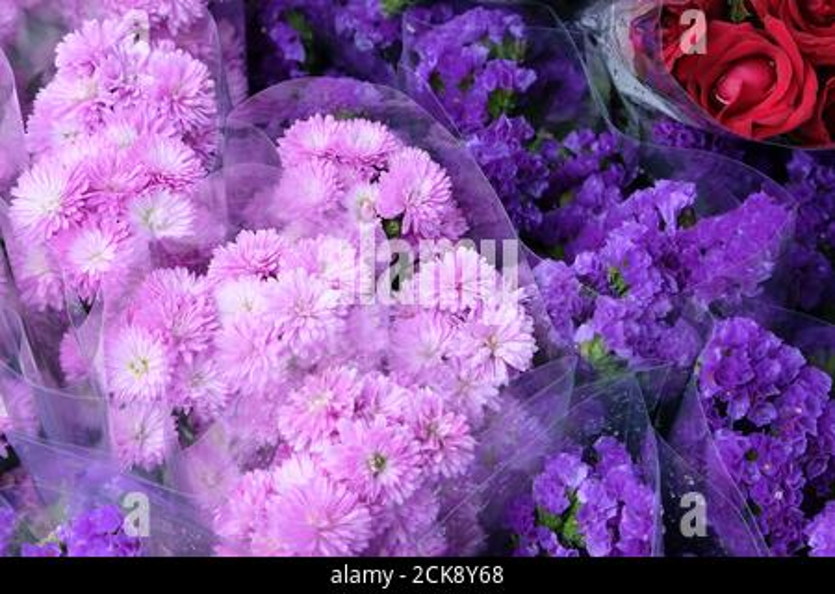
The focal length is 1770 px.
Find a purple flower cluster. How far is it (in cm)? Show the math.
Position in the image: (657, 271)
Edge pixels: (553, 322), (787, 212)
Span in pixels = √((787 − 553)² + (322 − 212)²) = 259 px
Actual span ≈ 14.8 cm
Depth = focal length × actual span / span in pixels = 1770 × 14.8 / 259 = 101.1 cm
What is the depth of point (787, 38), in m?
1.066
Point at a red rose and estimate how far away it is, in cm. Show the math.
Position in the image: (752, 78)
Edge pixels: (683, 56), (815, 103)
Span in pixels = √((815 − 683)² + (103 − 56)²) = 140 px
Actual span ≈ 8.5 cm
Depth = focal length × actual span / span in pixels = 1770 × 8.5 / 140 = 107.5 cm
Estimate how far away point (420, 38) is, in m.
1.150
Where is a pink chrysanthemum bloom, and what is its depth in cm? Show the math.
Position in the image: (314, 522)
Edge pixels: (255, 531), (370, 515)
Span in pixels = √((370 − 255)² + (531 − 515)²) = 116 px
Actual span ≈ 5.6 cm
Depth = focal length × actual span / span in pixels = 1770 × 5.6 / 116 = 85.4 cm
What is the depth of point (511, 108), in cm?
113.4
